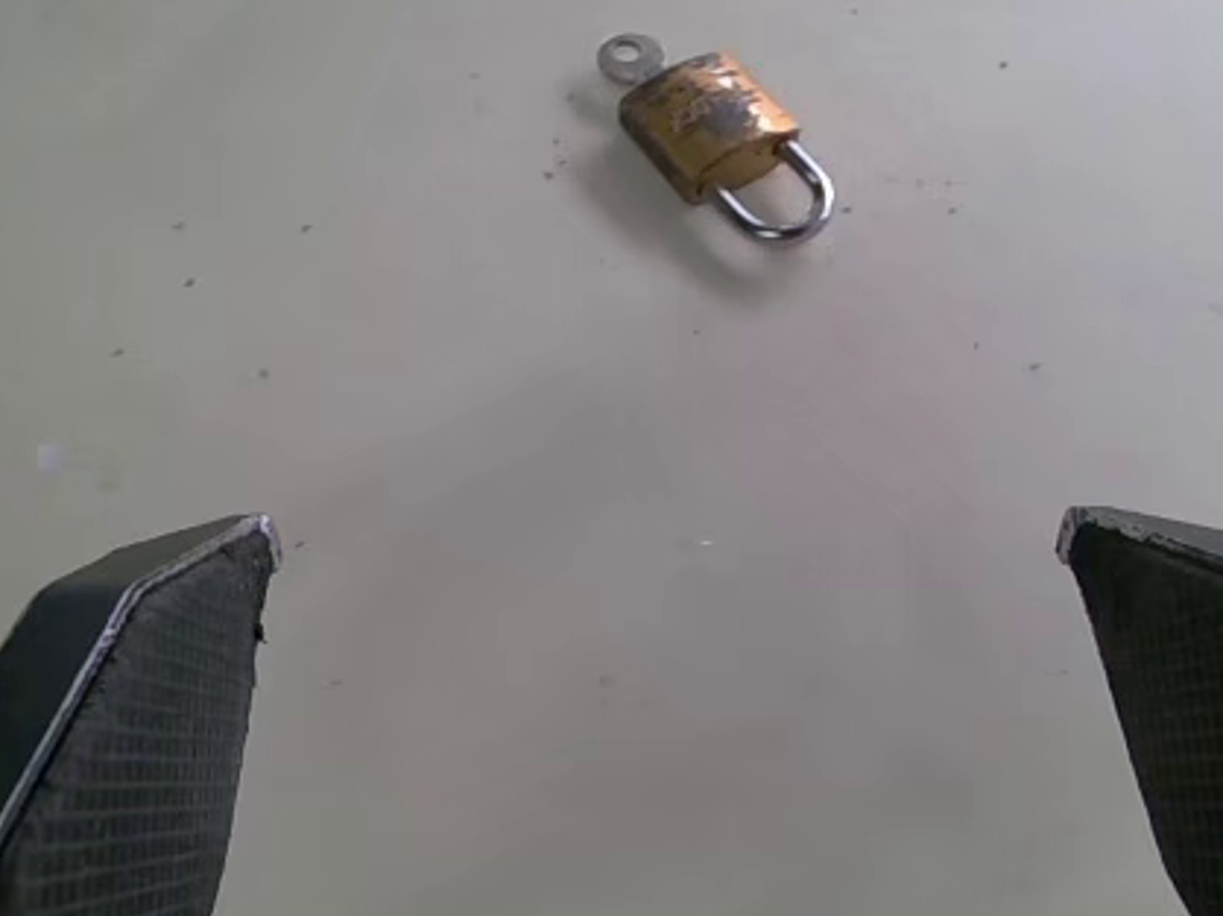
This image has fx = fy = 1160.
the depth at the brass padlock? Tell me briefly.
0.202 m, roughly.
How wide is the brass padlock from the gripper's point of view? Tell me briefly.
Around 0.024 m across.
